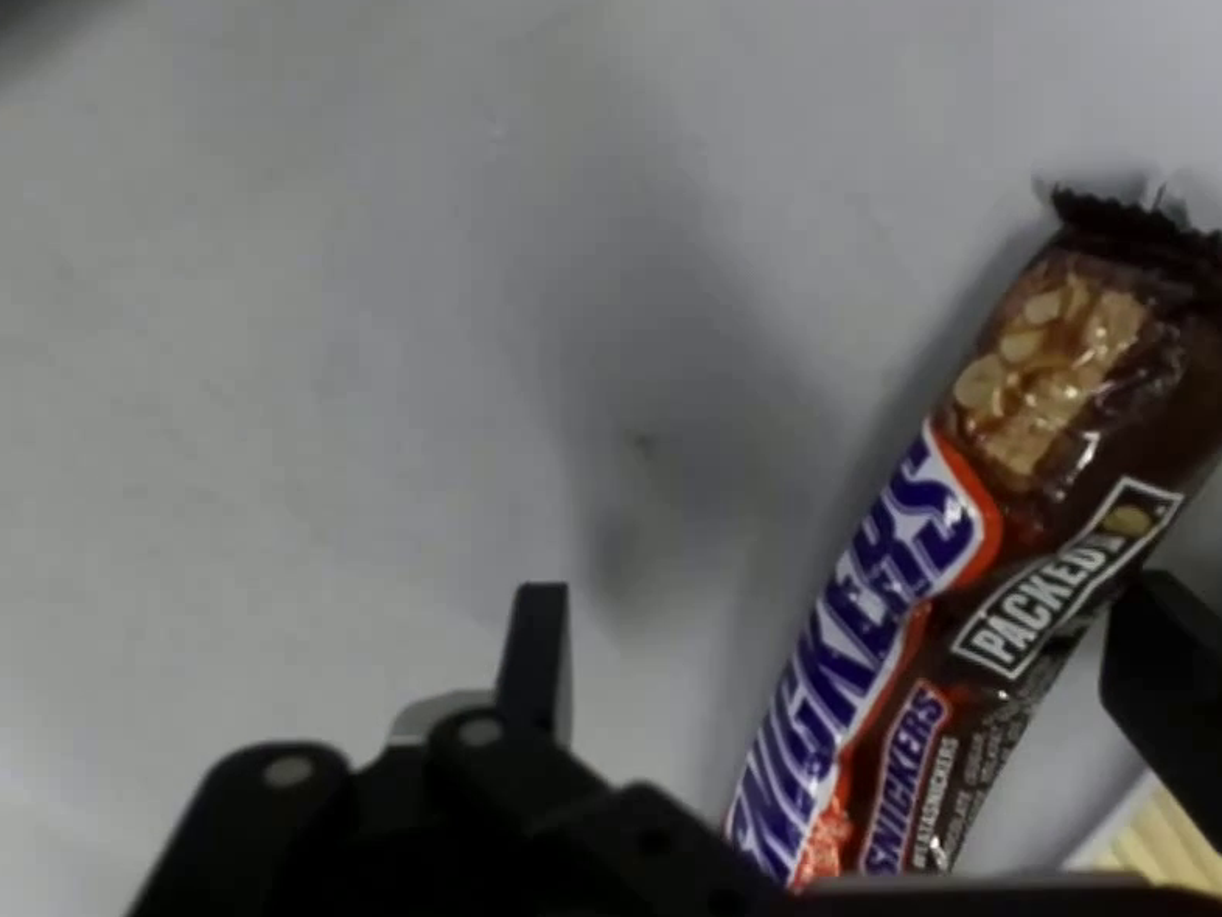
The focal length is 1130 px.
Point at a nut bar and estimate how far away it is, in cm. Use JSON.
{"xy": [1113, 381], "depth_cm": 13.7}
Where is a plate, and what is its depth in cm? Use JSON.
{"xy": [319, 292], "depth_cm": 16.5}
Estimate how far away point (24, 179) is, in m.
0.161
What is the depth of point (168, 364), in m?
0.169
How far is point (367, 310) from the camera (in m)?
0.165
